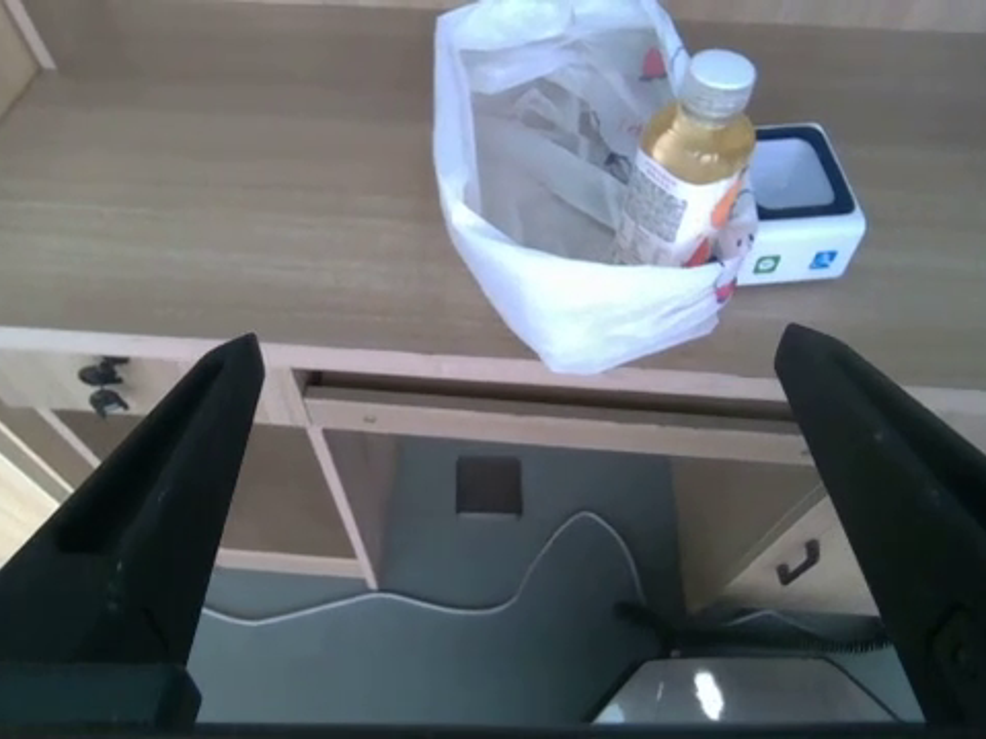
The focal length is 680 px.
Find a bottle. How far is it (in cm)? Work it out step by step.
Position in the image: (697, 140)
Edge pixels: (641, 145), (741, 179)
Span in pixels = sqrt((741 - 641)^2 + (179 - 145)^2) = 106 px
Real span: about 5.9 cm
Depth = focal length * real span / span in pixels = 680 * 5.9 / 106 = 37.8 cm
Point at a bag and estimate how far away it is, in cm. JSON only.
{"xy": [557, 83], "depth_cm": 57.5}
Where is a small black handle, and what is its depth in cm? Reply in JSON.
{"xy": [789, 573], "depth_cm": 75.4}
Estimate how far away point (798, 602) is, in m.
0.904
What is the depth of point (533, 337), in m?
0.401
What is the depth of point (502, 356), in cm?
44.5
